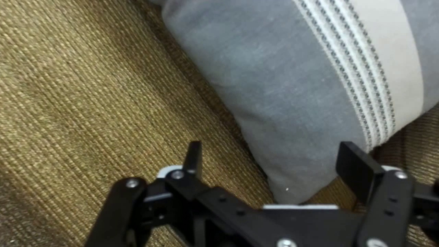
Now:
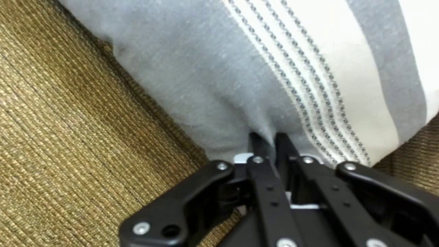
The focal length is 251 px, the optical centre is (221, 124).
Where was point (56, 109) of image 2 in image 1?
[107, 65]
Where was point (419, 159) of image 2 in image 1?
[430, 132]
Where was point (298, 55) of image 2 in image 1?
[336, 21]
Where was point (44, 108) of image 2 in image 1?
[97, 63]
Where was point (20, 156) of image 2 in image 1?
[78, 103]
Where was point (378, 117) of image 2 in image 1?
[399, 84]
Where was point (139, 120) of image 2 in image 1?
[177, 81]
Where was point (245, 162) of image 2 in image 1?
moved
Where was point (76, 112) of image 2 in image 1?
[124, 69]
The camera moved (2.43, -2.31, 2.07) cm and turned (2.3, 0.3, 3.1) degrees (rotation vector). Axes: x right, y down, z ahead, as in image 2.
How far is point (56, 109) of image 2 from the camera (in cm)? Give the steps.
In image 1: (107, 65)
Lens distortion: small
With the camera's turn undone = (107, 65) rotated by (-2.3, -0.3, -3.1) degrees = (104, 82)
Parallax in x = 104 - 56 = 48 px
Pixels from centre = 104 - 221 = -117 px
Depth = (focal length × move right - pixels from centre × move ahead) / parallax = (251 × 2.43 - (-117) × 2.07) / 48 = (609.93 - (-242.19)) / 48 = 852.12 / 48 = 17.8 cm
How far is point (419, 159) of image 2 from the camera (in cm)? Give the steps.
In image 1: (430, 132)
Lens distortion: small
With the camera's turn undone = (430, 132) rotated by (-2.3, -0.3, -3.1) degrees = (428, 131)
Parallax in y = 131 - 159 = -28 px
Pixels from centre = 131 - 124 = 7 px
Depth = (focal length × move down - pixels from centre × move ahead) / parallax = (251 × (-2.31) - 7 × 2.07) / (-28) = (-579.81 - 14.49) / (-28) = -594.3 / (-28) = 21.2 cm
